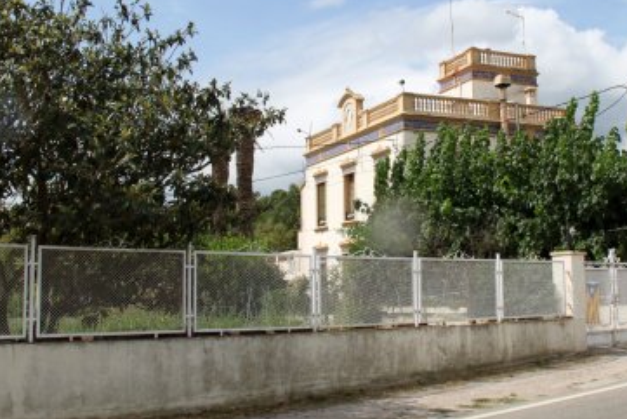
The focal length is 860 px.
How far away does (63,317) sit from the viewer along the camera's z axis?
35.0 ft

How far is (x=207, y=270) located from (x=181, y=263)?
15.2 inches

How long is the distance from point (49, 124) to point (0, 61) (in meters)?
0.91

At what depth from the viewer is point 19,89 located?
9980 mm

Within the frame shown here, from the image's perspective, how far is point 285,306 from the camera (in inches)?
495

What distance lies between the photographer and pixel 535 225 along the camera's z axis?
21535mm

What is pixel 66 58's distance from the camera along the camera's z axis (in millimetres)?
10708

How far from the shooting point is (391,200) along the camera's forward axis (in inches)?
973

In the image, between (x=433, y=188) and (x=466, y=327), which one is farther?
(x=433, y=188)

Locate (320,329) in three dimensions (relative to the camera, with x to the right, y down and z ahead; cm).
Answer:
(11, 177, 1295)

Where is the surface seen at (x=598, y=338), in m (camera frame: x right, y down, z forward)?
(6.00, 2.72, 17.89)

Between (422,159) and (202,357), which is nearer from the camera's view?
(202,357)

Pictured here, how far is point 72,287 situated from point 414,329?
18.8 ft

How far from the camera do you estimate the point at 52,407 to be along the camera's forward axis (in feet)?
33.9

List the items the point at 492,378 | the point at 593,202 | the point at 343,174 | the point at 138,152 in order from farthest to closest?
the point at 343,174
the point at 593,202
the point at 492,378
the point at 138,152

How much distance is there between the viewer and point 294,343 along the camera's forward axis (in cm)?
1247

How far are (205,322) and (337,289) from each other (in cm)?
230

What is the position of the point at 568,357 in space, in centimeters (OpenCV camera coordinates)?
(500, 290, 1671)

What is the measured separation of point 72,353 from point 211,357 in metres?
1.87

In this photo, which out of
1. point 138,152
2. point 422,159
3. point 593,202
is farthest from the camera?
point 422,159

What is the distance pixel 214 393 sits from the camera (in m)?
11.6

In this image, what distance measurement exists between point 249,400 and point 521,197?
12.1 m
